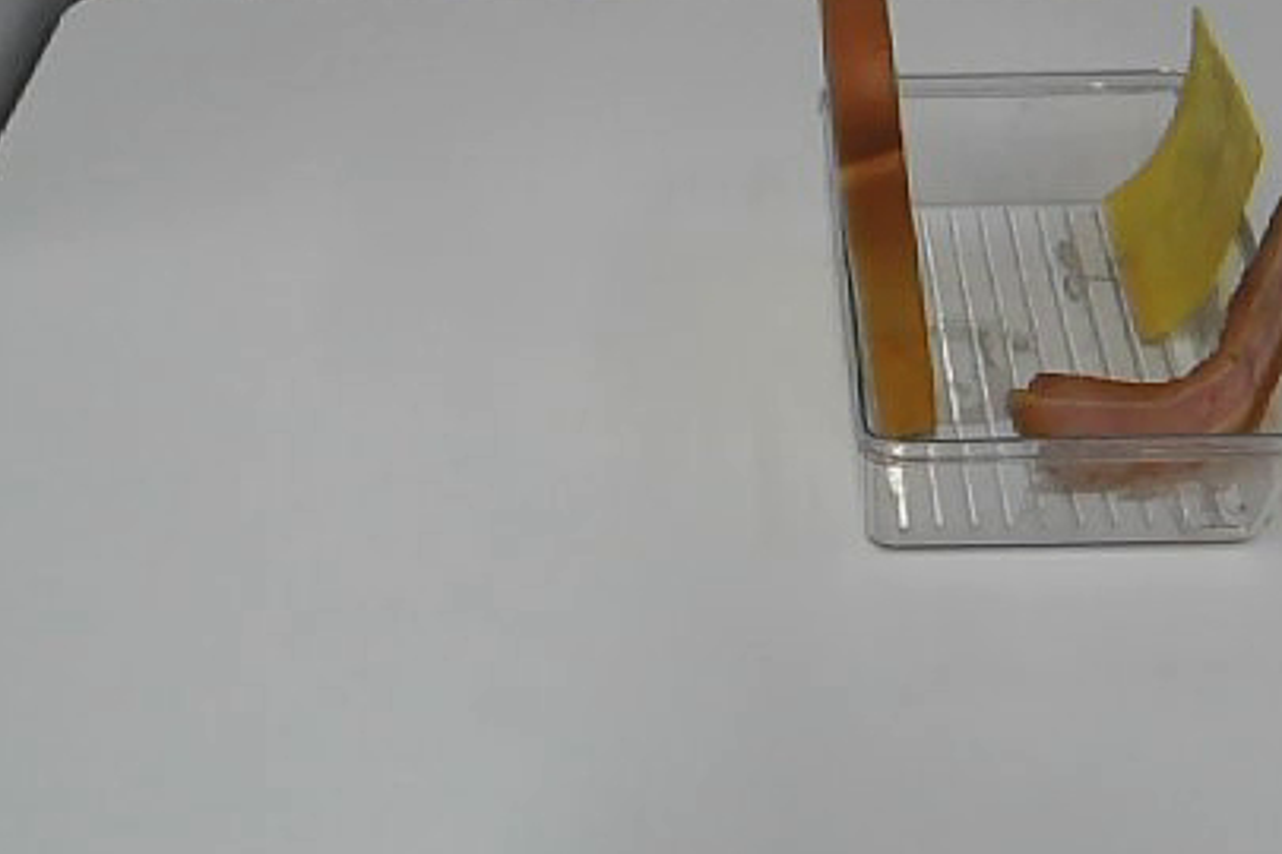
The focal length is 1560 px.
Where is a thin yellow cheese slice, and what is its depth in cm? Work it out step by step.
Position in the image: (1172, 216)
Edges: (1130, 309), (1236, 79)
Apparent size = sqrt((1236 - 1130)**2 + (309 - 79)**2) = 253 px
Real size ~ 8.3 cm
Depth = focal length * real size / apparent size = 1560 * 8.3 / 253 = 51.2 cm
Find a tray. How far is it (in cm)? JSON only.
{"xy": [1017, 156], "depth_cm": 58.2}
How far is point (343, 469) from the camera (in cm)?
50.0
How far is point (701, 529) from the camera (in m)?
0.487
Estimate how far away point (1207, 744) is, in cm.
43.5
